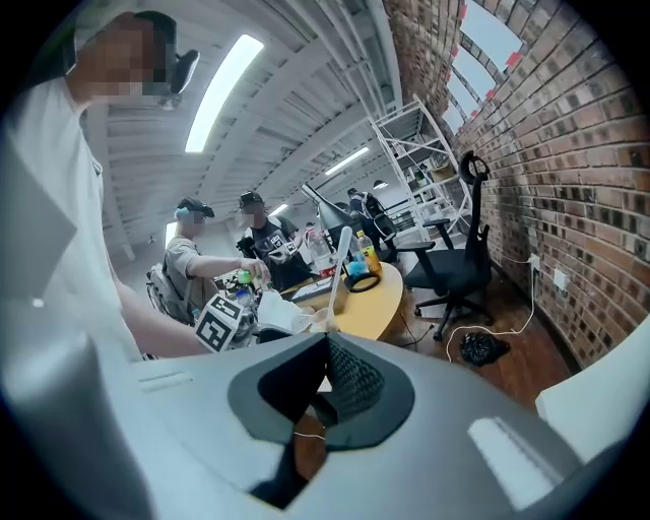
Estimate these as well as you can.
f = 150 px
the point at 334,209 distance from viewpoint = 0.61m
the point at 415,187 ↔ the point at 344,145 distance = 2.77m
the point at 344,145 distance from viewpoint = 3.36m
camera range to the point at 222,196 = 3.30m
